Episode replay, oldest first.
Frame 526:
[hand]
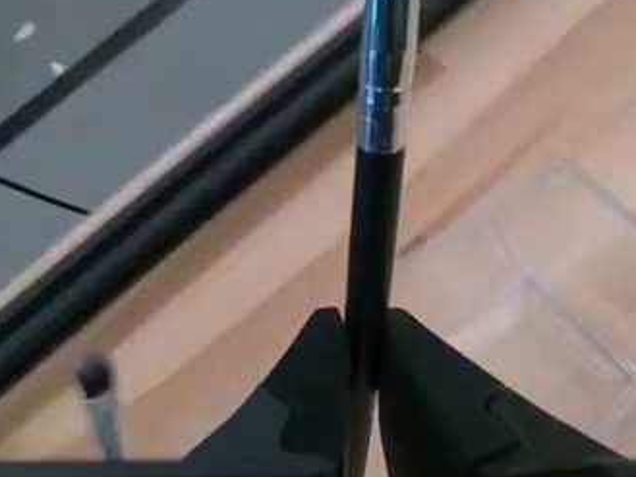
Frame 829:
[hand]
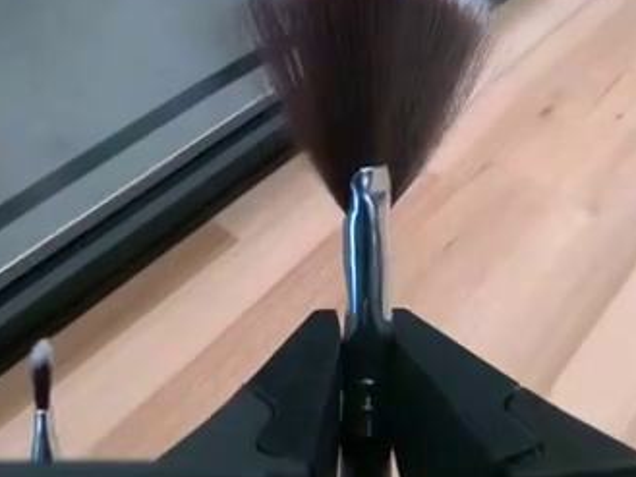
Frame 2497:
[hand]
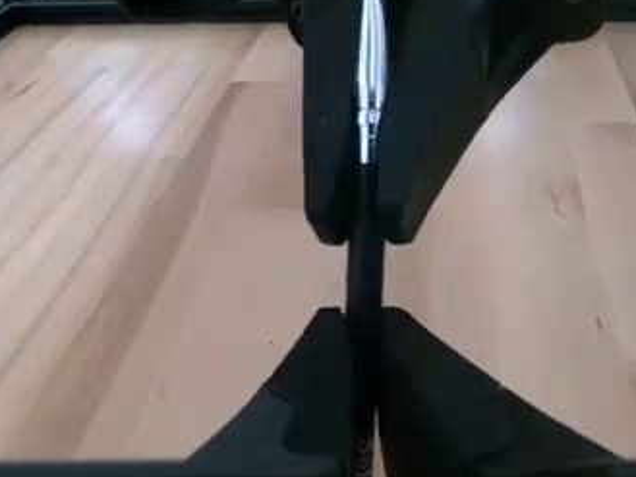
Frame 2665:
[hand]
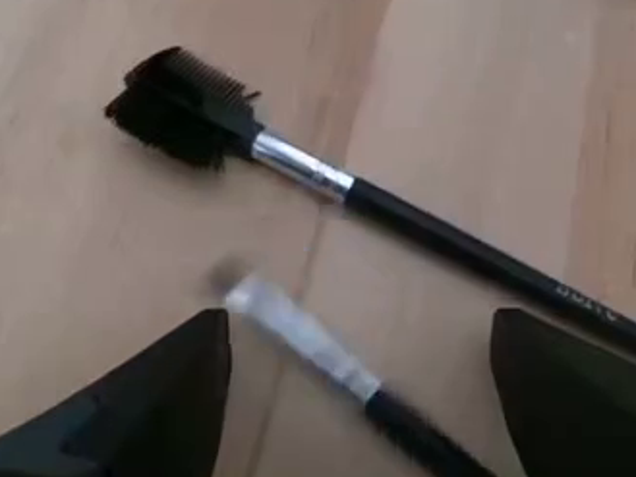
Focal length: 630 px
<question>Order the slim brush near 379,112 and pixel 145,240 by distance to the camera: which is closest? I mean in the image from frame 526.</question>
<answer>slim brush near 379,112</answer>
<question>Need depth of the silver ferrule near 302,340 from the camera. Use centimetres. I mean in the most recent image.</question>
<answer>11.9</answer>
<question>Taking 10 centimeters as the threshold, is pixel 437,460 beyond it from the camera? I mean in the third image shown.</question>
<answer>Nope</answer>
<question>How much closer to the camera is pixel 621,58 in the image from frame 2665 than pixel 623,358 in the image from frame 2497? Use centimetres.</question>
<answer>10.3</answer>
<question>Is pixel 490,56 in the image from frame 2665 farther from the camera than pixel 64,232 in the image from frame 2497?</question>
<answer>Nope</answer>
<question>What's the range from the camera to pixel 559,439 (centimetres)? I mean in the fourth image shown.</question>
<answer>8.4</answer>
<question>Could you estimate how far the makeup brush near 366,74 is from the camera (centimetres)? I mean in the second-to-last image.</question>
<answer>10.5</answer>
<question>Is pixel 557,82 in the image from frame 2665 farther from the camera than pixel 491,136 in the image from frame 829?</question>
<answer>Nope</answer>
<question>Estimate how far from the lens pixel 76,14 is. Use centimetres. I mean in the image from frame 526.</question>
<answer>146.8</answer>
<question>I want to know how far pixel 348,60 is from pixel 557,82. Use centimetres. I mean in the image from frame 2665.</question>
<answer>4.8</answer>
